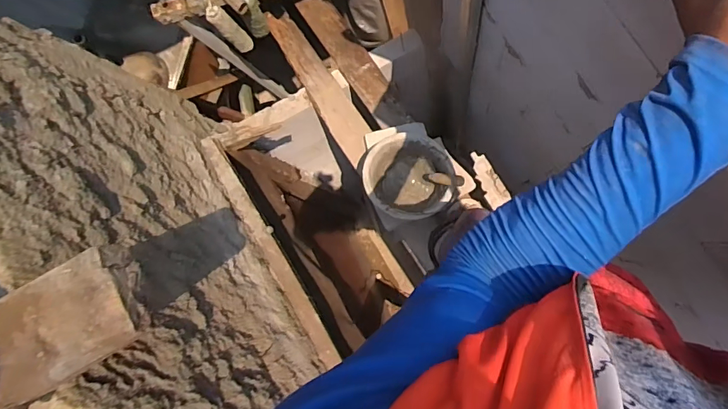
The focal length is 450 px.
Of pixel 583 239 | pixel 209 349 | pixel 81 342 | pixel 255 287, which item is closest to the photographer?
pixel 583 239

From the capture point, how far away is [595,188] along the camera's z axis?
29.6cm

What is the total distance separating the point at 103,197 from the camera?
83.0 centimetres

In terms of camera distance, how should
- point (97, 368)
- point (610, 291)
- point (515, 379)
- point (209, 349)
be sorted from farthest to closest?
point (209, 349) > point (97, 368) > point (610, 291) > point (515, 379)

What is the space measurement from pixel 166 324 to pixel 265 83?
1.67 meters

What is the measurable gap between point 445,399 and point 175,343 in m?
0.69

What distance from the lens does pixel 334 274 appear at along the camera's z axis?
96.59 inches

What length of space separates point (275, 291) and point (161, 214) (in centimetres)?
36.4

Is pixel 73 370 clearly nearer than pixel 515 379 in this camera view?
No

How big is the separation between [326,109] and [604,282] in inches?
47.75

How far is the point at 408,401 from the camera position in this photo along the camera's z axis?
0.20 m

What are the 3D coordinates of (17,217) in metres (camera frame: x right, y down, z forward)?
(-0.469, 0.015, 0.673)

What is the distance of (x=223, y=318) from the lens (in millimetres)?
992

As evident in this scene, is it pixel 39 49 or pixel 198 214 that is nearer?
pixel 39 49

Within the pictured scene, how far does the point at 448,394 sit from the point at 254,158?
4.526 feet

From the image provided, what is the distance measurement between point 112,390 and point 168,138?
687 mm

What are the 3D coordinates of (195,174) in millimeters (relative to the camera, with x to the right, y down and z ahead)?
(-427, -82, 1205)

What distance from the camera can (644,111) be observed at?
268 millimetres

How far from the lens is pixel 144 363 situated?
2.383 feet

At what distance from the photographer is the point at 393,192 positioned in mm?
1430

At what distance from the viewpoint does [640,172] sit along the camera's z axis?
0.28 m

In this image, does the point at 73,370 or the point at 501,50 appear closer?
the point at 73,370

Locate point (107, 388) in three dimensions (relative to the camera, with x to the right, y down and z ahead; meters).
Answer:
(-0.336, 0.242, 0.653)
